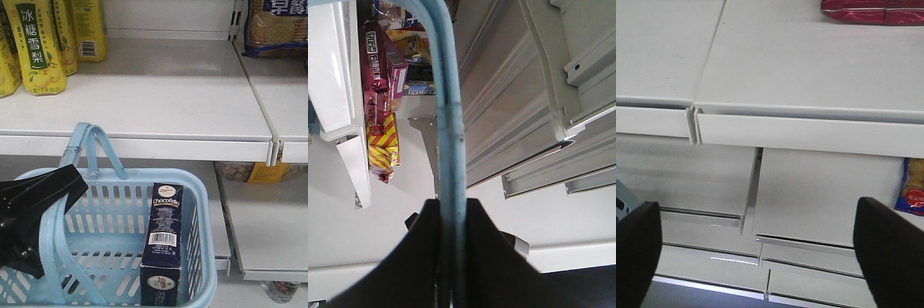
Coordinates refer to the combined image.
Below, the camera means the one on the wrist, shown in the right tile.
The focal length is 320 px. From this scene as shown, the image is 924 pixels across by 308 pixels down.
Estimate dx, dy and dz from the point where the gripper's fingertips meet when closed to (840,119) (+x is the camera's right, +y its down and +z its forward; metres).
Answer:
(0.055, -0.051, 0.109)

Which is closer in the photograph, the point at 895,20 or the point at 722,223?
the point at 895,20

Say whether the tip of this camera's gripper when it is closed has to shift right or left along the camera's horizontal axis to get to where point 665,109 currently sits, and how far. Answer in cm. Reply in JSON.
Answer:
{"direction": "left", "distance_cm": 8.2}

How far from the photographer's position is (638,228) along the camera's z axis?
9.7 centimetres

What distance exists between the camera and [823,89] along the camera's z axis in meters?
0.236

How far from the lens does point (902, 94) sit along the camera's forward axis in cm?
22.6

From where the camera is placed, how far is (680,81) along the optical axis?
0.861 ft

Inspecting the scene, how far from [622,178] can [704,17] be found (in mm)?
383

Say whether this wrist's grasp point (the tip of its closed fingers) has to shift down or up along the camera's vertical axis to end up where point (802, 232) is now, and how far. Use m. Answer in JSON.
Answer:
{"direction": "down", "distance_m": 0.094}

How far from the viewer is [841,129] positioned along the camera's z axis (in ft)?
0.740

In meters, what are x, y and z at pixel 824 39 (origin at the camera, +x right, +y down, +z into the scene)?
(0.046, -0.097, 0.265)

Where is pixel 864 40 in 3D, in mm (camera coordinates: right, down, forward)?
(76, -93, 260)

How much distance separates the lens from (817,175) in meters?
0.538

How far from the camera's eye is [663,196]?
0.549 m

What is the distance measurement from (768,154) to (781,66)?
1.062 feet

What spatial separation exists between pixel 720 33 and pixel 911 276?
10.09 inches

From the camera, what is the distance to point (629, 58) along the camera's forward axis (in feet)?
0.921

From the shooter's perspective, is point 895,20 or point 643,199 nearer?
point 895,20

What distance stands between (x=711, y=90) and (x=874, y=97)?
12.1 cm

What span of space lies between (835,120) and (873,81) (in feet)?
0.134

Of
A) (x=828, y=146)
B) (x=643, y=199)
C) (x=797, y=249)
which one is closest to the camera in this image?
(x=828, y=146)

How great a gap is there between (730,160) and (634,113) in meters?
0.314

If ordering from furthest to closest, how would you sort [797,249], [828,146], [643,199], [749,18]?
[643,199] > [797,249] > [749,18] > [828,146]

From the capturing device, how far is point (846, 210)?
505 mm

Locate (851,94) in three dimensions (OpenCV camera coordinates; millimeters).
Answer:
(59, -43, 231)

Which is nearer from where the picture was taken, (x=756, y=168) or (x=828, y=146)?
(x=828, y=146)

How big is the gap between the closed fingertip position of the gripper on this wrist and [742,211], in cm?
40.9
